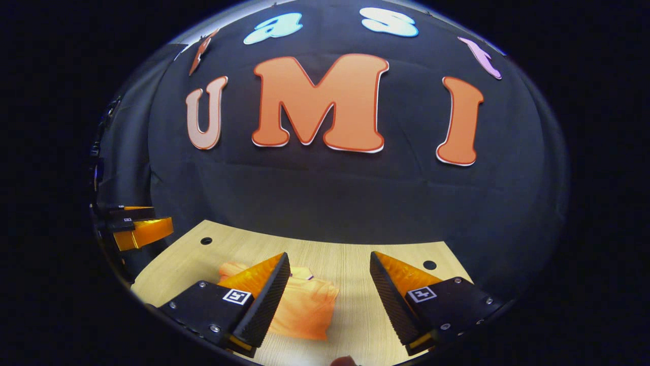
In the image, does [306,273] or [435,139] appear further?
[306,273]

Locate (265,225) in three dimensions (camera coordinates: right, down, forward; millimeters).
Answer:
(-227, 163, 572)

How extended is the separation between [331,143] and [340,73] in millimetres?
216

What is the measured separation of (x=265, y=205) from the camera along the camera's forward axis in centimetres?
52.6

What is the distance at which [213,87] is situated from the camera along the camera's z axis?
0.351 meters

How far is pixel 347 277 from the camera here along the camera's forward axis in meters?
0.392

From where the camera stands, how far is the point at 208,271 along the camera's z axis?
333 mm

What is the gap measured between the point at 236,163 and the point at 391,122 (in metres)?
0.476

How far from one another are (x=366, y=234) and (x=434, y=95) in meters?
0.534

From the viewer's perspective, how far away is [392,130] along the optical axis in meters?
0.360

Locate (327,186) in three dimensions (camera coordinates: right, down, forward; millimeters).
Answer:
(3, -3, 461)

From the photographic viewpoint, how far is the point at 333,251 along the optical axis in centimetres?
51.6

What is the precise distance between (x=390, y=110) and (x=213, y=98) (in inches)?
21.83

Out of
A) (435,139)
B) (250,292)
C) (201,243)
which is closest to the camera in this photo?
(250,292)

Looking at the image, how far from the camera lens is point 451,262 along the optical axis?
0.381 m

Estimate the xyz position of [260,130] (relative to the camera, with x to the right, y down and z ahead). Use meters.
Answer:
(-0.185, -0.182, 0.411)

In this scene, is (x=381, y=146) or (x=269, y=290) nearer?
(x=269, y=290)

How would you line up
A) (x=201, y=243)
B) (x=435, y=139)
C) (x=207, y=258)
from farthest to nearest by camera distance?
(x=201, y=243), (x=207, y=258), (x=435, y=139)

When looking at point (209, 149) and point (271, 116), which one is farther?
point (209, 149)

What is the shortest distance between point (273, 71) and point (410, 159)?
468 mm

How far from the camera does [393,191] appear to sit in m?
0.434

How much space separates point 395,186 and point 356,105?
0.265 metres

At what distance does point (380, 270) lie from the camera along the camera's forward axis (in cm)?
10.8
